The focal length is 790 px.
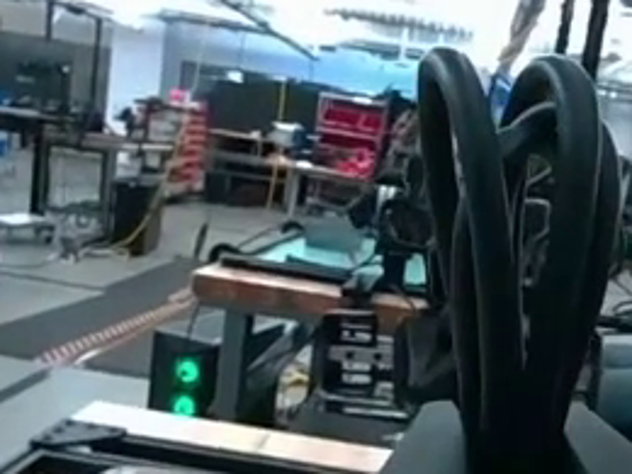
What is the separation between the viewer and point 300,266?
1939 mm

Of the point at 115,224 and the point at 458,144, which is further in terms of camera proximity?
the point at 115,224

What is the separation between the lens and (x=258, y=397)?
209.2 cm

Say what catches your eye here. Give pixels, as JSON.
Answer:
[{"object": "looped strands", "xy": [528, 134]}]

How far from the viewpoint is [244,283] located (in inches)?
68.12

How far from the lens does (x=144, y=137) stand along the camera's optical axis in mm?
5815

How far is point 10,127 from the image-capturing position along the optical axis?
18.894 feet

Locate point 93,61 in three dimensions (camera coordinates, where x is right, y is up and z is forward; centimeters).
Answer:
(-146.7, 117.1, 582.9)

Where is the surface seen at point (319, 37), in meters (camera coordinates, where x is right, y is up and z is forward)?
(0.056, 1.347, 5.587)

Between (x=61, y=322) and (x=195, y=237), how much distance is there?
6.009 ft

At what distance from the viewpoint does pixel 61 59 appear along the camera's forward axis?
231.28 inches

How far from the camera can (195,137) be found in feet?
19.122

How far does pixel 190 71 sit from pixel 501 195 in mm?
5986

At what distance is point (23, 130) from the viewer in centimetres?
577.3

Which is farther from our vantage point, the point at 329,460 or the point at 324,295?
the point at 324,295

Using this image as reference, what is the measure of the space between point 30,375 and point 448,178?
355.9 centimetres

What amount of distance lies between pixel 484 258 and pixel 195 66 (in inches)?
235.21

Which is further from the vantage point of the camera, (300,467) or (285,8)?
(285,8)
